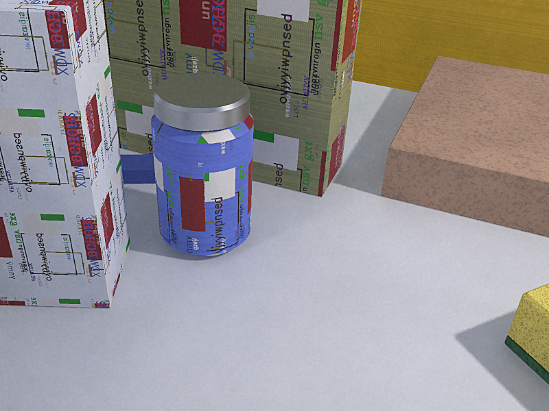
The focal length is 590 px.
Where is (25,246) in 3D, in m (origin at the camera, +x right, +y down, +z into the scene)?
(-0.135, 0.022, 0.318)

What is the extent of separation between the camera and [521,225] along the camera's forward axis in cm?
42.7

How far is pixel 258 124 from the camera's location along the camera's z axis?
0.44m

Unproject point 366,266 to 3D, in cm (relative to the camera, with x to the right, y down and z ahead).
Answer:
(6.1, 4.1, 38.8)

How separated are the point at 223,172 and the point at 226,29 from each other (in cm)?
12.0

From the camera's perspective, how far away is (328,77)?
402mm

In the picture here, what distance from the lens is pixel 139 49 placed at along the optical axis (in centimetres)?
44.6

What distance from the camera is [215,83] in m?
0.36

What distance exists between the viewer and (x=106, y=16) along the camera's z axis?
0.44 metres

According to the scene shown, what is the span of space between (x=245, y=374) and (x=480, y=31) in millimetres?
720

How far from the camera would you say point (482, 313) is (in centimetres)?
35.6

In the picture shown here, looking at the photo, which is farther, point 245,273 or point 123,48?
point 123,48

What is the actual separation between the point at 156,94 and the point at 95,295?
0.12 m

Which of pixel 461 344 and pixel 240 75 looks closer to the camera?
pixel 461 344

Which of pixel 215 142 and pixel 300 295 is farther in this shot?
pixel 300 295

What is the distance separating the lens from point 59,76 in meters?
0.26

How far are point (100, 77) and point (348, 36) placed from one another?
0.18m
